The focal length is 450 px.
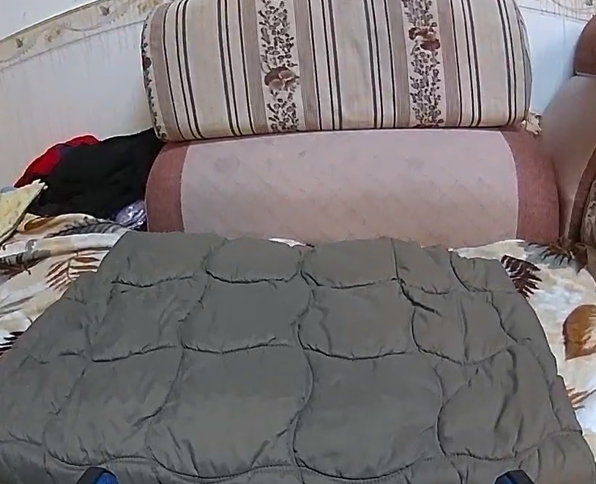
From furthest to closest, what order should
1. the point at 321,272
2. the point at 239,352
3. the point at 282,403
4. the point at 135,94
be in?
the point at 135,94, the point at 321,272, the point at 239,352, the point at 282,403

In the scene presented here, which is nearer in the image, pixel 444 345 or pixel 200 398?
pixel 200 398

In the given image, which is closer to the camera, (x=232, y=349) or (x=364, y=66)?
(x=232, y=349)

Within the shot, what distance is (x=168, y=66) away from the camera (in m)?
0.833

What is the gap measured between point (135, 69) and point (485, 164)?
0.858 meters

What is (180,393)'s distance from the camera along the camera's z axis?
0.298 meters

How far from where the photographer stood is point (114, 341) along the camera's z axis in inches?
14.10

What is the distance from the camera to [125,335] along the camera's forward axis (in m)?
0.362

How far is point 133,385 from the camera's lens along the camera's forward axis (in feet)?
1.018

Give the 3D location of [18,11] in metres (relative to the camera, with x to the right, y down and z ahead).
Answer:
(-0.794, -0.729, 1.009)

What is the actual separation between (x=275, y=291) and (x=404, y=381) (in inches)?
5.70

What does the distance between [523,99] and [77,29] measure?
1094 mm

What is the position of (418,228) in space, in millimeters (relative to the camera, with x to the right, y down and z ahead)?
(215, -30, 793)

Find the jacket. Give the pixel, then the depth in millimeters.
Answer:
[292,378], 309 millimeters

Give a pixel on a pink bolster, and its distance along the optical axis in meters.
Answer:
[351, 181], 0.806 meters

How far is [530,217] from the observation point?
0.769m

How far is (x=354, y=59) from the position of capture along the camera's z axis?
82.0cm

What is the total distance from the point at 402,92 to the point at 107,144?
695 mm

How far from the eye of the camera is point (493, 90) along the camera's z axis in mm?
813
